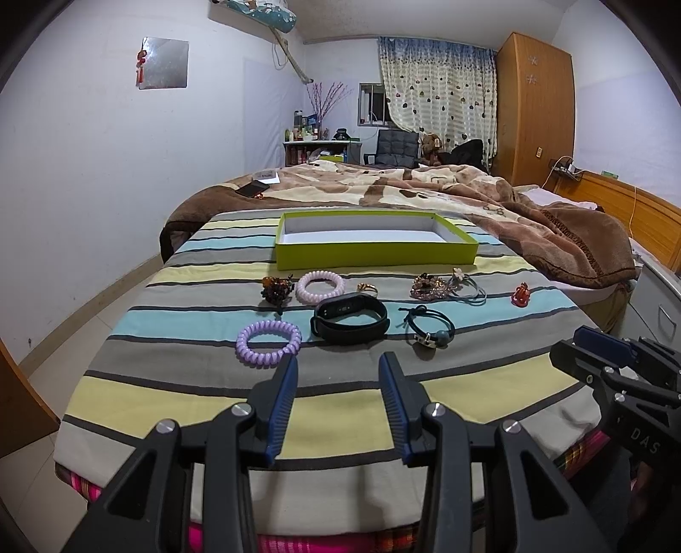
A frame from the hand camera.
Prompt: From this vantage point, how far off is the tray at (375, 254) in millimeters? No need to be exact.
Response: 318 mm

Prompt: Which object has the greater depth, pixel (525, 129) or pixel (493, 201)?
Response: pixel (525, 129)

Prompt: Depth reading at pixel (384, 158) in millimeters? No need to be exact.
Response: 2447 mm

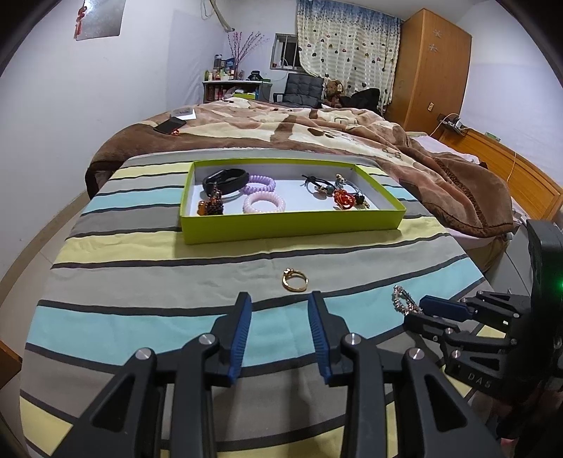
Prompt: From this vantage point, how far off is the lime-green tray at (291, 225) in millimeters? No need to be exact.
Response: 221 mm

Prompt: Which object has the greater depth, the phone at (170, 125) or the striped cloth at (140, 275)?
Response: the phone

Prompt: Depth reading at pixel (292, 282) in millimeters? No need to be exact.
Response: 186 mm

